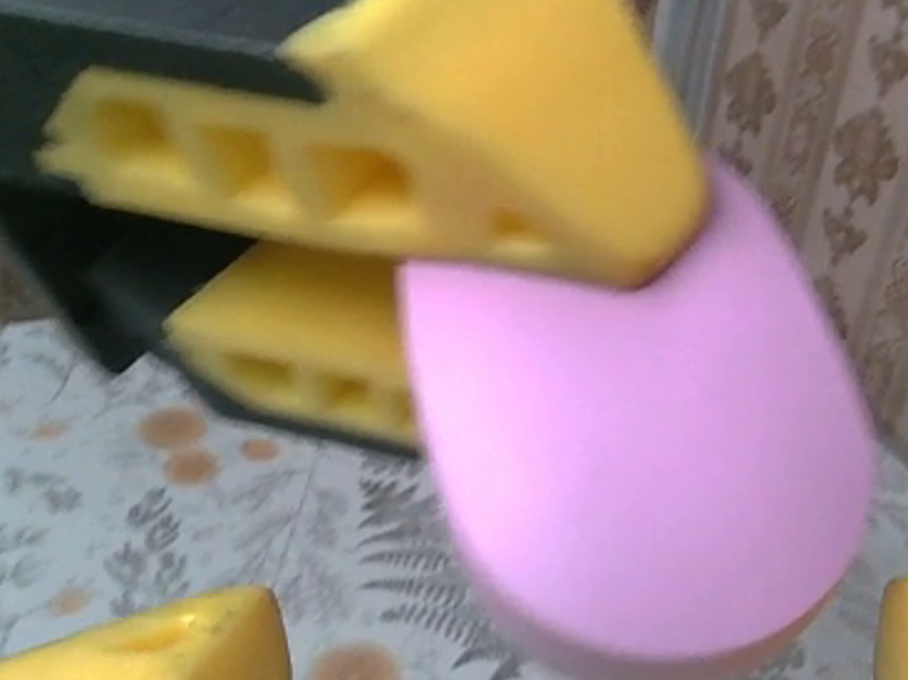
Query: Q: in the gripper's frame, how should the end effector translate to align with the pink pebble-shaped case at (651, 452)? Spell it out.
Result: right: six millimetres, then up: twenty-one millimetres
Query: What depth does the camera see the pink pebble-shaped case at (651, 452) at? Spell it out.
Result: eighty-three millimetres
